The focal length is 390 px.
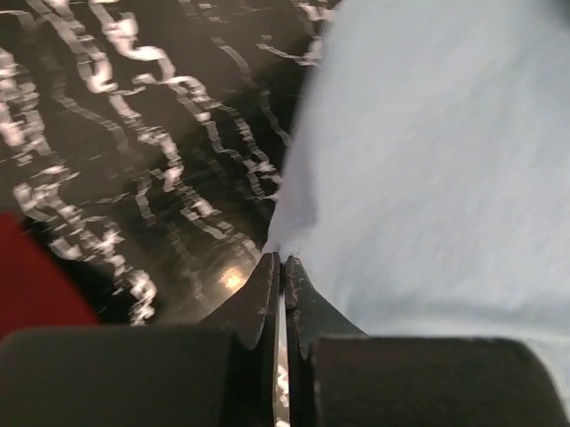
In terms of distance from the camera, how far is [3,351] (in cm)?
3.4

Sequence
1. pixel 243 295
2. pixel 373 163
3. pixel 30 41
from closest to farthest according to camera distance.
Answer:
pixel 243 295 → pixel 373 163 → pixel 30 41

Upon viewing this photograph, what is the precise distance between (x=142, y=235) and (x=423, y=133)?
24.9cm

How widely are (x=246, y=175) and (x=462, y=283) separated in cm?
19.8

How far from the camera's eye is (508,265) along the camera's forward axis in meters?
0.29

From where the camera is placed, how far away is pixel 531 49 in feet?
0.84

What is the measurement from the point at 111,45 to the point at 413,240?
294 millimetres

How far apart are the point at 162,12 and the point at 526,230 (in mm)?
345

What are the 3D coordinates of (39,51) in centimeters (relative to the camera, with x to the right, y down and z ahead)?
(-20.7, -13.7, 32.3)

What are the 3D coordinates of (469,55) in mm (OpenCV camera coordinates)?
(121, -103, 248)

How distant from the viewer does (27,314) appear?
0.30 m

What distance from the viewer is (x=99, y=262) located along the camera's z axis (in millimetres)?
344

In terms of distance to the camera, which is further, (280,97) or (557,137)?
(280,97)

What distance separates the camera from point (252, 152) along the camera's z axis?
0.34 meters

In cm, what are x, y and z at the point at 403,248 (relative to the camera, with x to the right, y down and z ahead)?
(8.3, 2.5, 26.8)

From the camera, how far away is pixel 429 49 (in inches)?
9.48

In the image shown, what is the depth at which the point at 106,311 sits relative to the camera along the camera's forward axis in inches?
13.72

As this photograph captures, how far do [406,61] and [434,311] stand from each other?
0.18 meters

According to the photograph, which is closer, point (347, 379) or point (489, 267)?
point (347, 379)

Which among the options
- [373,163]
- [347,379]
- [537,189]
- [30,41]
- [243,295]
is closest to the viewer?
[347,379]

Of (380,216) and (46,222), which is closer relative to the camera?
(380,216)

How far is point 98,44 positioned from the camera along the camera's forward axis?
12.84 inches

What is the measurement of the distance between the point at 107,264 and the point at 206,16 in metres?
0.23
